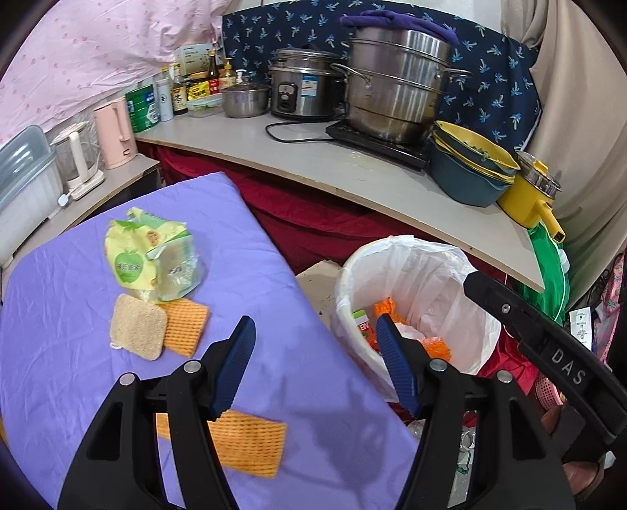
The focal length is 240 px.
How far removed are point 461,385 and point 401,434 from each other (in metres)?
0.223

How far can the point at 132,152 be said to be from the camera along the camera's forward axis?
624 mm

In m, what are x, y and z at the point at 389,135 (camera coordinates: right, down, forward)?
(0.191, -0.303, 0.540)

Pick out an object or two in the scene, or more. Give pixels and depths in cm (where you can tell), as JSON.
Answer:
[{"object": "yellow-green snack bag", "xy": [153, 259], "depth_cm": 24.4}, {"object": "pink kettle", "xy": [116, 133]}, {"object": "yellow pot", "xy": [533, 196]}, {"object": "white-lined trash bin", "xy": [427, 275], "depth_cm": 40.2}, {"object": "rice cooker", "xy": [304, 92], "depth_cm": 63.8}, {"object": "counter", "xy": [314, 165], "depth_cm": 50.2}]

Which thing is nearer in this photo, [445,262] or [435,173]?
[445,262]

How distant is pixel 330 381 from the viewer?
24.6 centimetres

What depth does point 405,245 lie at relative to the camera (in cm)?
38.3

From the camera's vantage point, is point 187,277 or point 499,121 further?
point 499,121

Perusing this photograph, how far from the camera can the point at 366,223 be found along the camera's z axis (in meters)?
0.519

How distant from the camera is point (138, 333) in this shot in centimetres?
22.3

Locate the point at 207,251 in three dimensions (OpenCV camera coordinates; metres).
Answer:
(-0.168, -0.005, 0.352)

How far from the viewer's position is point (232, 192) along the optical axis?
1.545 ft

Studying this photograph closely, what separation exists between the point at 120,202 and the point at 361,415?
79.0 centimetres

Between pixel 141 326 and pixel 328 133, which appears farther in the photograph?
pixel 328 133

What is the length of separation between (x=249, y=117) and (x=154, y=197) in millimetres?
496

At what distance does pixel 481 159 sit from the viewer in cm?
36.0

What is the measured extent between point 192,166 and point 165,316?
21.62 inches

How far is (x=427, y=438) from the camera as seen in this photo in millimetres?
44
